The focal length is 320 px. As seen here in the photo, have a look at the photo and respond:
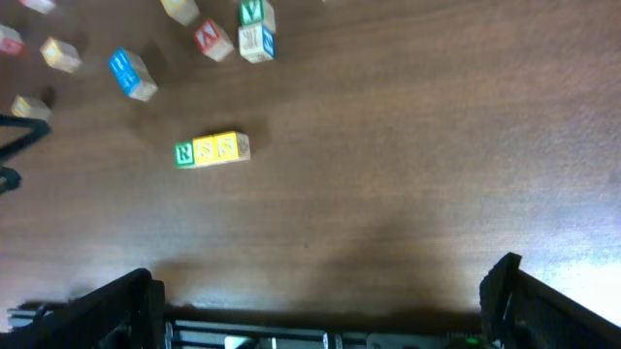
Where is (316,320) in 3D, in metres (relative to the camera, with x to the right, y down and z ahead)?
(0.011, 0.174, 0.371)

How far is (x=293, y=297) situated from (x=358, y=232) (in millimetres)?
114

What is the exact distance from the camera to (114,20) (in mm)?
473

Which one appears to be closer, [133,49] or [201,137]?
[201,137]

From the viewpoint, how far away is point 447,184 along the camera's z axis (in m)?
0.33

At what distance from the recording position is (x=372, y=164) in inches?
13.82

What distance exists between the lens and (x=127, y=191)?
46.2 centimetres

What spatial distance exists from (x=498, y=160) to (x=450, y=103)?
0.244ft

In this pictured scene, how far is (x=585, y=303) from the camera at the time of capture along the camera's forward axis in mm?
290

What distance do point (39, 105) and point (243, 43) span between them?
0.39 metres

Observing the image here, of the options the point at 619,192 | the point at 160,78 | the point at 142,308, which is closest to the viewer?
the point at 142,308

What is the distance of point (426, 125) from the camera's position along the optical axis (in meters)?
0.33

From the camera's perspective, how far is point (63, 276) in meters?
0.50

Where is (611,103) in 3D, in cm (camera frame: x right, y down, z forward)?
(27.6, -6.4, 28.4)

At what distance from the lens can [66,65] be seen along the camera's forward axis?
48.9cm

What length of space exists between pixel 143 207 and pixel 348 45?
1.177 feet

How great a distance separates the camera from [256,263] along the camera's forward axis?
396 millimetres

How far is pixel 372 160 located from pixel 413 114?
0.215 ft

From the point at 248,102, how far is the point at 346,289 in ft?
0.84

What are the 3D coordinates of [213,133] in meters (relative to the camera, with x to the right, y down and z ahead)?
(-0.124, -0.053, 0.416)

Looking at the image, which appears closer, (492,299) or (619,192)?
(492,299)

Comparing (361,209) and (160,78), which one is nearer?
(361,209)

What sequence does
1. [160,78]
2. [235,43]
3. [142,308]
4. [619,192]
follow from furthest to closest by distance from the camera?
[160,78], [235,43], [619,192], [142,308]
